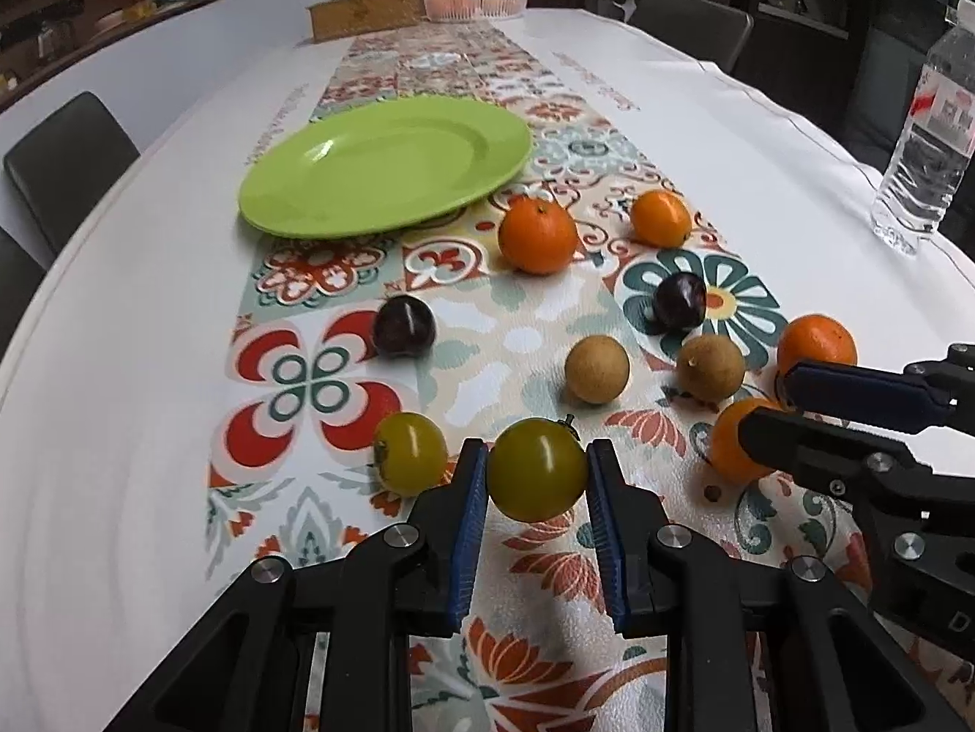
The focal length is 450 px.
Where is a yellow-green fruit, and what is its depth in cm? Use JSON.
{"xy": [536, 468], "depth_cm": 10.8}
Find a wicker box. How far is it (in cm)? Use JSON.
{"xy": [367, 16], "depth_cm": 76.5}
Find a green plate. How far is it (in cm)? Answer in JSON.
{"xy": [389, 166], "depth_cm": 30.3}
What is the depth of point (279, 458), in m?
0.157
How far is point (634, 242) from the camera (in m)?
0.254
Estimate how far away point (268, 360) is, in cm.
18.9
